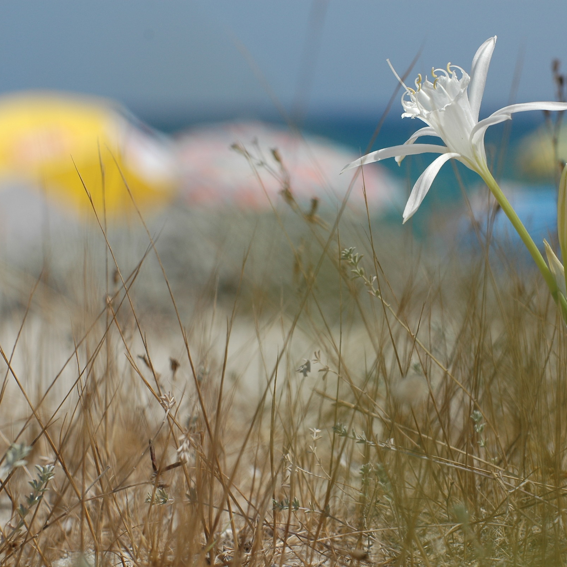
Ignore everything else; how wide is the white sea lily flower?
[A] 80 millimeters [B] 37 millimeters

A

Estimate depth: the green flower stalk.
[A] 345 millimeters [B] 740 millimeters [C] 75 millimeters [D] 161 millimeters

A

Straight-line distance, the white petal at pixel <512, 110> to the green flower stalk at pixel <470, 149>?
[A] 101 millimeters [B] 49 millimeters [C] 208 millimeters [D] 24 millimeters

D

